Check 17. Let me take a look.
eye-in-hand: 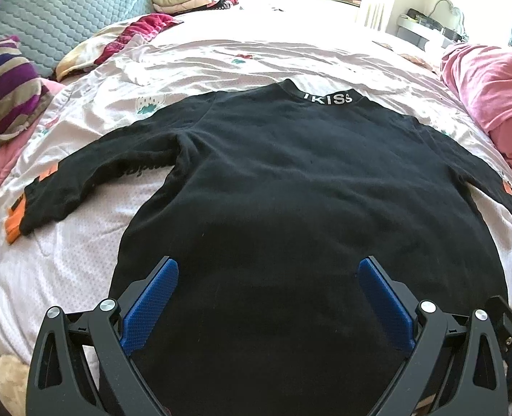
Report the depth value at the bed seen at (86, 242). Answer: 0.173 metres
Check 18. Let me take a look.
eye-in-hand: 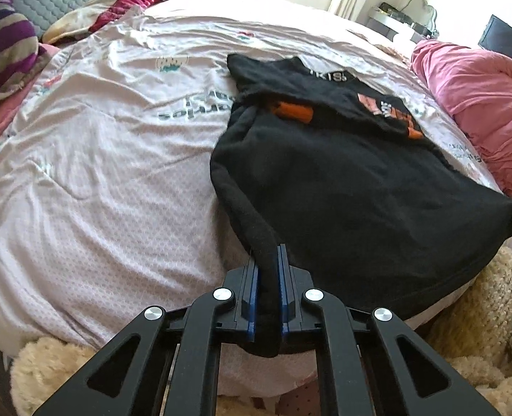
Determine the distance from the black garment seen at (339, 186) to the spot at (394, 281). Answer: 0.105 metres
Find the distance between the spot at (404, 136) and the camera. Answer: 0.292 metres
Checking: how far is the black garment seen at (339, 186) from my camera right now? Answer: 0.204 metres
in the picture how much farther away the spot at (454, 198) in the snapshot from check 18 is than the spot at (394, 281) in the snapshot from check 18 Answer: 0.086 metres
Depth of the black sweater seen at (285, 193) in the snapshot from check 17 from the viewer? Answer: 0.207 metres
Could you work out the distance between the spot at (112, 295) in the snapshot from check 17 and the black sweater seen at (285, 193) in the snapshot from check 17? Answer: 0.175 metres
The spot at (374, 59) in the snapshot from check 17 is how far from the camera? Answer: 0.499 metres
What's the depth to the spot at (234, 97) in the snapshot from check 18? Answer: 0.280 metres
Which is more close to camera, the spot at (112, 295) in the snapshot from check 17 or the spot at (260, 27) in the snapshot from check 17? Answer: The spot at (112, 295) in the snapshot from check 17
